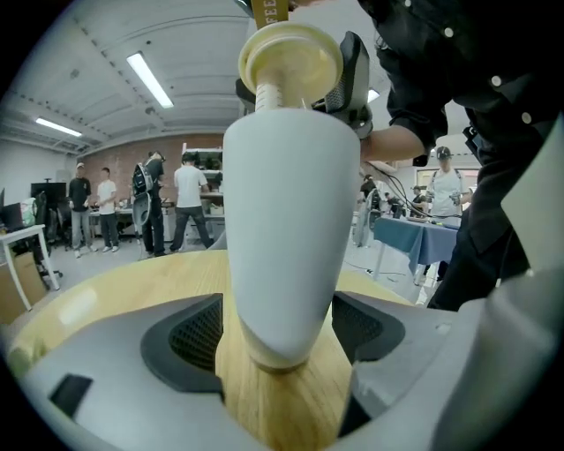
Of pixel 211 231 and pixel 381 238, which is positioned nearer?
pixel 381 238

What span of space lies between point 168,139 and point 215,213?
7.556 feet

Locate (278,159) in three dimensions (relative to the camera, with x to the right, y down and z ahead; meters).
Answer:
(-0.002, -0.041, 0.077)

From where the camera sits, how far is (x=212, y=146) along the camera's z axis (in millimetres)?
2665

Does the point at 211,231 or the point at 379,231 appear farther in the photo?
the point at 211,231

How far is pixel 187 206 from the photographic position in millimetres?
1820

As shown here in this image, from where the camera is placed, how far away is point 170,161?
7.854 feet

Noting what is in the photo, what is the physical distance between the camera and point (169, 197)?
8.213ft

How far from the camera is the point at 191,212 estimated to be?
1.873m

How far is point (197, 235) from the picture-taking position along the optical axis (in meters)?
2.328

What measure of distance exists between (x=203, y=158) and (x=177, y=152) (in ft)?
3.156

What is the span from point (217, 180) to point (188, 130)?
5.471 feet

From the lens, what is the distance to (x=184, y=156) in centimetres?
192.8

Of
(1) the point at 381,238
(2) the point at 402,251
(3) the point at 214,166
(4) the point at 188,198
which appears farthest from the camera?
(3) the point at 214,166

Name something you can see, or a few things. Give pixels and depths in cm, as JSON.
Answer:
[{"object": "white tapered bottle", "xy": [283, 220], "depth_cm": 8.1}]

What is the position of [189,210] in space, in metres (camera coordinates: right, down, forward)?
(-1.449, -0.237, 1.847)

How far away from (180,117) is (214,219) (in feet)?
8.532

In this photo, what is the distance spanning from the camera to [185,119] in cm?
223.9
